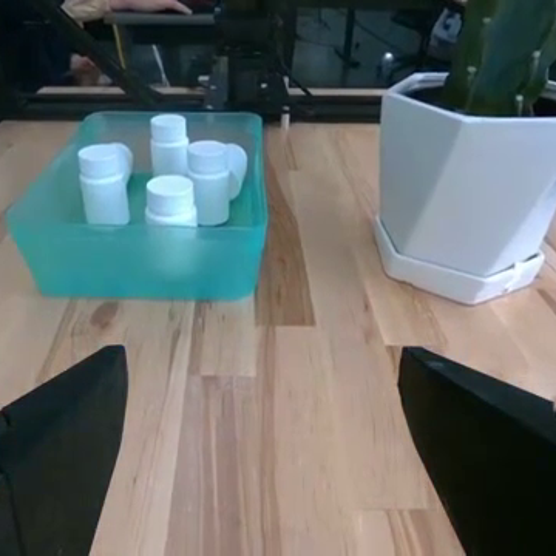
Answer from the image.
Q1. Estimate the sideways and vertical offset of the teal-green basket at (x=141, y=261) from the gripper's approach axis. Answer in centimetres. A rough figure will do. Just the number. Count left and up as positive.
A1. [+7, -6]

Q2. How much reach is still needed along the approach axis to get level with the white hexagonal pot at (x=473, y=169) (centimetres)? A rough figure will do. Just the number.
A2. 23

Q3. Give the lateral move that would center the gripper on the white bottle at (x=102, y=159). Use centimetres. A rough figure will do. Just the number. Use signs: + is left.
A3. +12

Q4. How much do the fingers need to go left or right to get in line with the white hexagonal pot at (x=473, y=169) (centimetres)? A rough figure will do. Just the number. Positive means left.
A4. -15

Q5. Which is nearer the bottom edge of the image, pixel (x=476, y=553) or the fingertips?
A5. pixel (x=476, y=553)

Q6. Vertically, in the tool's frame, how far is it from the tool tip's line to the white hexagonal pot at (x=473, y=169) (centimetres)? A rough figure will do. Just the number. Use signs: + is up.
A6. +1

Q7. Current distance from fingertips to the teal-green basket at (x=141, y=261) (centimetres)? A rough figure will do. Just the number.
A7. 26

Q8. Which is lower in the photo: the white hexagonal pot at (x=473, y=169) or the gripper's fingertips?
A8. the gripper's fingertips

